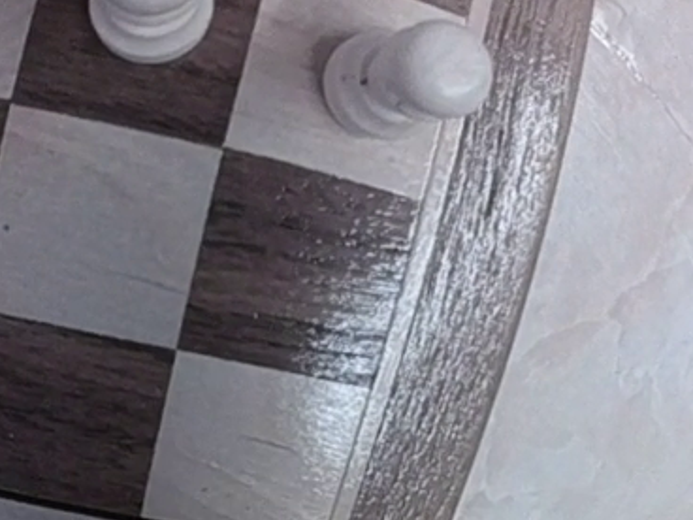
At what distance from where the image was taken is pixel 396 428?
0.343 ft

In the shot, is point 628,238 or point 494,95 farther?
point 628,238

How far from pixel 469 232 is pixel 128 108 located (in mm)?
54

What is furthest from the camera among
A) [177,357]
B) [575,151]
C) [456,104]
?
[575,151]

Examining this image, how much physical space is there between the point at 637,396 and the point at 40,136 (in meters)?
0.140

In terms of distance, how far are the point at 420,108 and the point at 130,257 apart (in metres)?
0.045

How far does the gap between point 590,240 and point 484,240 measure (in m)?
0.047

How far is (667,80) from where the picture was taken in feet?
0.457

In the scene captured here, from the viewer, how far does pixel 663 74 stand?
0.139 m

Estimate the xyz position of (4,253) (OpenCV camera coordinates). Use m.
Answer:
(-0.047, -0.002, 0.084)

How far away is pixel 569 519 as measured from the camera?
15.1cm

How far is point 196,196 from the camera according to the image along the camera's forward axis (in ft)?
0.297

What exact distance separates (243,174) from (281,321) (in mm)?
22

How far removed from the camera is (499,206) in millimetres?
104

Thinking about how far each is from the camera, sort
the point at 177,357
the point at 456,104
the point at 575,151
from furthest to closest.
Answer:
the point at 575,151 > the point at 177,357 > the point at 456,104

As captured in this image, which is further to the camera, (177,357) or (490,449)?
(490,449)

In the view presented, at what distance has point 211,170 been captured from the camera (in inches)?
3.57

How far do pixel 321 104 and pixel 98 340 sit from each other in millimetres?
46

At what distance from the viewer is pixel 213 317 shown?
0.094 m

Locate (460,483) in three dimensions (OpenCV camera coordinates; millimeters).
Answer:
(20, 38, 110)

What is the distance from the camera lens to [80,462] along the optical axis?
0.091m

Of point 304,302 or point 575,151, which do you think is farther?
point 575,151

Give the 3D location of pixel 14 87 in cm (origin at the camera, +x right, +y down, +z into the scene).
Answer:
(-4.5, -2.5, 8.1)
